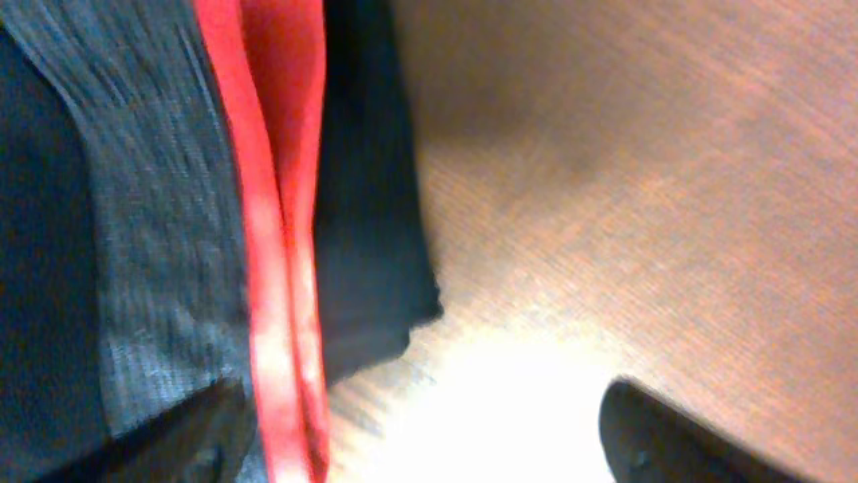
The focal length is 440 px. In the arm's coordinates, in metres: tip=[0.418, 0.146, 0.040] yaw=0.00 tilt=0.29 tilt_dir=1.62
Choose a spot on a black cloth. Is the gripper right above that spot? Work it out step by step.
Black cloth: at (373, 267)
Where the gripper would land: (427, 323)
Error right in the picture ≈ -0.017 m
Error up in the picture ≈ 0.020 m
Picture right, in the arm's axes = (cos(yaw), sin(yaw)) = (cos(0.00), sin(0.00)) = (1.000, 0.000)
Picture up, in the arm's axes = (-sin(yaw), cos(yaw)) = (0.000, 1.000)
Move = error right * picture right + error up * picture up = -0.017 * (1.000, 0.000) + 0.020 * (0.000, 1.000) = (-0.017, 0.020) m
New position = tip + move = (0.418, 0.146) + (-0.017, 0.020) = (0.401, 0.166) m
Length of the move = sqrt((-0.017)^2 + 0.020^2) = 0.026 m
Lined up (within 0.02 m)? 0.026 >= 0.02, so no
